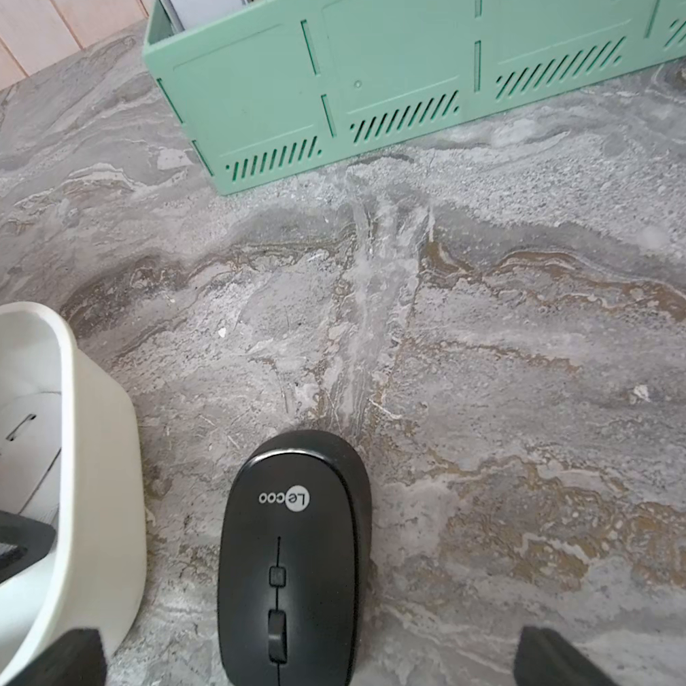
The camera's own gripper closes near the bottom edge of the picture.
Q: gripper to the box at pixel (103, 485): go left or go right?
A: left
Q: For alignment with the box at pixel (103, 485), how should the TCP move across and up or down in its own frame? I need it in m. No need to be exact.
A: left 0.09 and down 0.03
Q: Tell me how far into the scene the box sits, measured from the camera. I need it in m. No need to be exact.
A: 0.19
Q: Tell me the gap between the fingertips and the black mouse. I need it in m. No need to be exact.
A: 0.07
